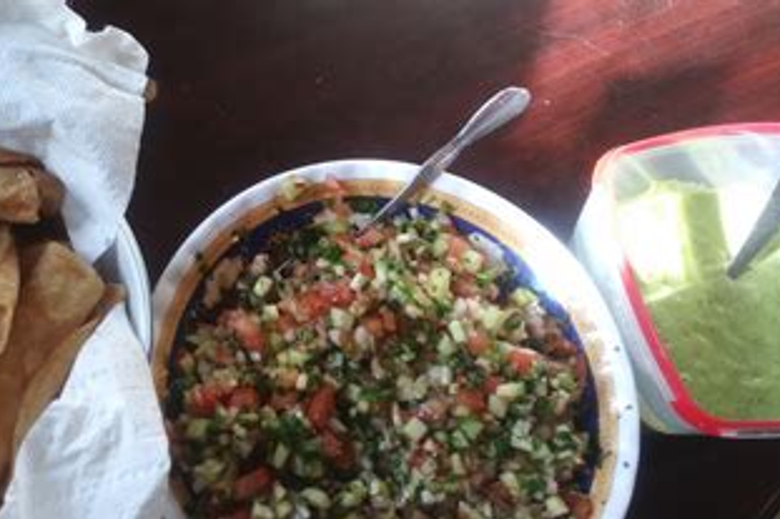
**distance from camera to the food on table seen at <374, 414>? Use a full sentence.**
Looking through the camera, the food on table seen at <374, 414> is about 0.721 m away.

**Please tell me the depth of the metal spoon seen at <457, 144> as seen from the camera. Use a full sentence.**
Measured from the camera, the metal spoon seen at <457, 144> is 0.754 m away.

**Is the surface at <352, 134> nearer than 2 m to the camera or not? Return a boolean.**
true

**How far does the surface at <683, 309> lie from the point of view of this shot? Use a full sentence.**
The range from the camera to the surface at <683, 309> is 0.750 m.

**what is distance of the surface at <658, 440> to the camera
Use a full sentence.**
The surface at <658, 440> appears at a camera distance of 0.753 m.

**how far between the surface at <352, 134> and the surface at <683, 309>
Use a full sentence.**
The surface at <352, 134> and the surface at <683, 309> sit about 0.171 m from each other.

**How far off is the surface at <442, 317> from whoever took this picture? Use a full sentence.**
The surface at <442, 317> has a depth from the camera of 0.733 m.

